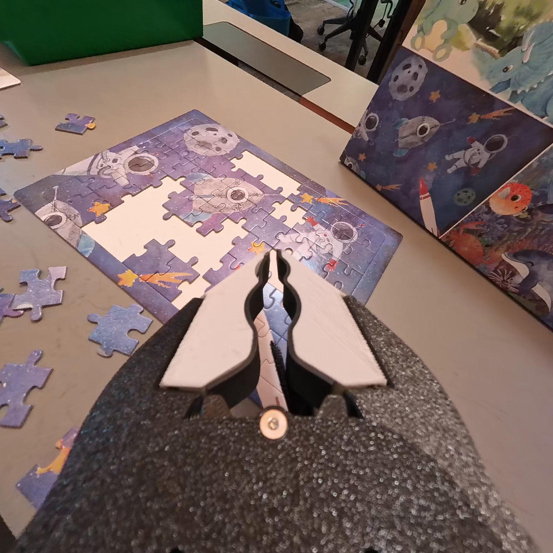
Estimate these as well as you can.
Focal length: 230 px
From where the camera is, is the point at x=358, y=393 the more distant one compared to the point at x=449, y=133? Reply YES or NO. NO
Estimate how far from the lens the point at x=393, y=355 is. I need it in centimetres. 7.1 cm
Of the point at x=448, y=482 and the point at x=168, y=99, which has the smaller depth? the point at x=448, y=482
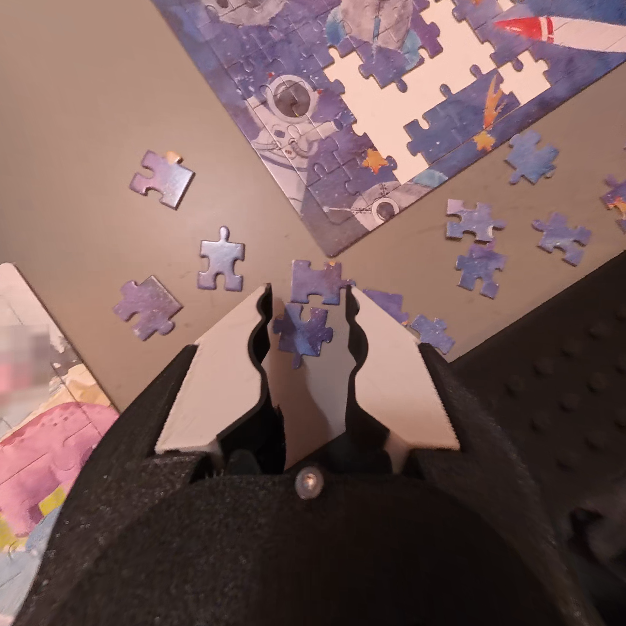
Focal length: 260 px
Estimate how far from the lens the point at x=409, y=463 is. I need it in centimetres. 6.4 cm
Of the point at x=470, y=15 and the point at x=93, y=413, which has the smaller depth? the point at x=93, y=413
